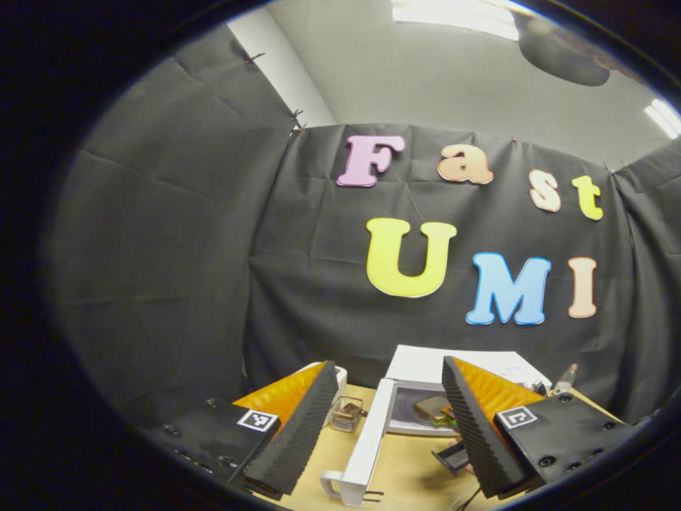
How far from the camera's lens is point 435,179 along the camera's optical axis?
891 millimetres

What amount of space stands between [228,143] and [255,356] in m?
1.032

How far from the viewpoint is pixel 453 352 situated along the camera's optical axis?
609 mm

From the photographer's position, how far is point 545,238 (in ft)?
2.189

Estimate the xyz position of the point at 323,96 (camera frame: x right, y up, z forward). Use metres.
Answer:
(-0.341, 2.151, 2.107)

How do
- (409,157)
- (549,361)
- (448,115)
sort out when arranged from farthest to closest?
(448,115) → (409,157) → (549,361)

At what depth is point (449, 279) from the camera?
0.773 m

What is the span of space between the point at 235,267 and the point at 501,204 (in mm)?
1148

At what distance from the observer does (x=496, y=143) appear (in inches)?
32.60

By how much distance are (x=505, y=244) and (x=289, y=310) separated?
922 millimetres

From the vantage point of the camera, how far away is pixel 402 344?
0.752 meters

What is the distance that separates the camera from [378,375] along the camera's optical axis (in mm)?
745

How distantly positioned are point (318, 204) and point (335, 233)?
18.5 centimetres

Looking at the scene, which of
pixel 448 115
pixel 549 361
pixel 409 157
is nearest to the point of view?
pixel 549 361

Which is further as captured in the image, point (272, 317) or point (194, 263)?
point (272, 317)

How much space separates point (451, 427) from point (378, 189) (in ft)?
3.517

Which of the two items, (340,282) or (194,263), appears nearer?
(194,263)

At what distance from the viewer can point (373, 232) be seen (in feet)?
2.927

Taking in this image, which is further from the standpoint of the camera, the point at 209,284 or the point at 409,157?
the point at 409,157

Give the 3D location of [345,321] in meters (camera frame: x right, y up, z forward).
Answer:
(0.011, -0.281, 0.820)

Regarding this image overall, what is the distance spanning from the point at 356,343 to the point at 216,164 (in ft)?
3.111

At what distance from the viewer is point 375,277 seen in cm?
83.9

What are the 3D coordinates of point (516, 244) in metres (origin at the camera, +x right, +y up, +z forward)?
(0.701, 0.056, 0.711)
